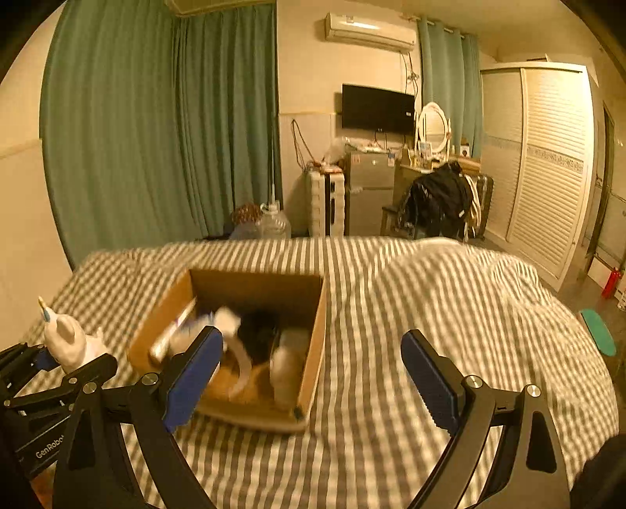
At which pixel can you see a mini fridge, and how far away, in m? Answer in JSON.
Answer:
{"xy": [368, 192], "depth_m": 1.844}

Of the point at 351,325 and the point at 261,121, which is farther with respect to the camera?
the point at 261,121

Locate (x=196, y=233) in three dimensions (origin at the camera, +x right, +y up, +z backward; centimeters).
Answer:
(-112.2, 28.2, -212.7)

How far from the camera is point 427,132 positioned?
6.280 ft

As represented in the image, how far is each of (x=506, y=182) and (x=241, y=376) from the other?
273.3 centimetres

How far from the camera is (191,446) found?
207mm

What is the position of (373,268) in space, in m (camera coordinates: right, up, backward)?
(0.113, -0.010, -0.437)

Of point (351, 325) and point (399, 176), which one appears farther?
point (399, 176)

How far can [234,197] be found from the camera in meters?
2.195

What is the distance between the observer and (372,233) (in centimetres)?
200.8

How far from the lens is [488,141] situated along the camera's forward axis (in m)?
1.875

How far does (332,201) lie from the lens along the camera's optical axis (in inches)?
71.03

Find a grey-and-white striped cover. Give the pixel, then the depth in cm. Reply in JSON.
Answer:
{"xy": [430, 313], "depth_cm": 31.0}

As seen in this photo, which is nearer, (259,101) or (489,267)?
(489,267)

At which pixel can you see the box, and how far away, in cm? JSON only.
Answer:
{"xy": [313, 345], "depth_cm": 23.7}

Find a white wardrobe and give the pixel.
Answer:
(548,165)

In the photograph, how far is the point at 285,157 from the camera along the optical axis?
6.584 ft

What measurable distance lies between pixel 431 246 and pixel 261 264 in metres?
0.401

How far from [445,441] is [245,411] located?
199mm

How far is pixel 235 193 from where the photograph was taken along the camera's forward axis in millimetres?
2184

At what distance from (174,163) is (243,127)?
69.6 centimetres
